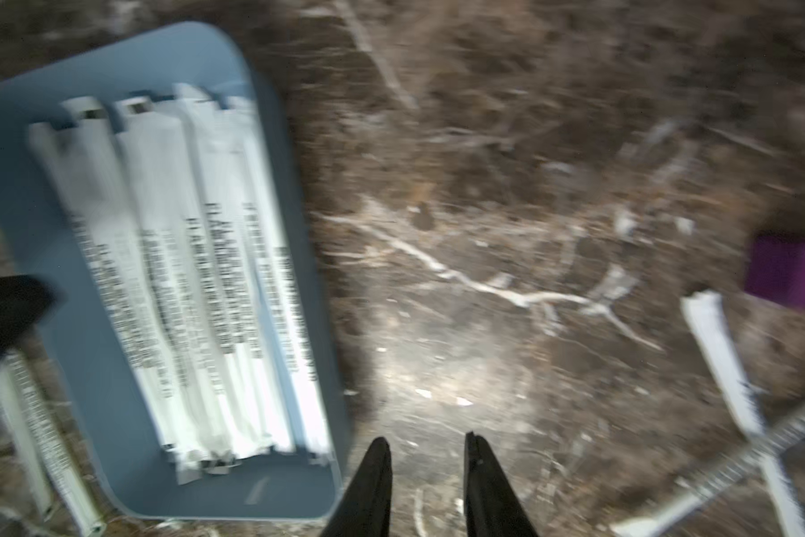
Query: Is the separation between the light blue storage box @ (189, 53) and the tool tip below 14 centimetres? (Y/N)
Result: N.
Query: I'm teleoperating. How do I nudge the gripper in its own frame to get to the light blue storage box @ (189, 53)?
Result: Left 12.5 centimetres, up 11.5 centimetres, forward 12.6 centimetres.
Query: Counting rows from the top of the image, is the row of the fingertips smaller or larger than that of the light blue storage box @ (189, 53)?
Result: Larger.
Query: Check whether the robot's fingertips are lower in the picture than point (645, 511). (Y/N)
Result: N.
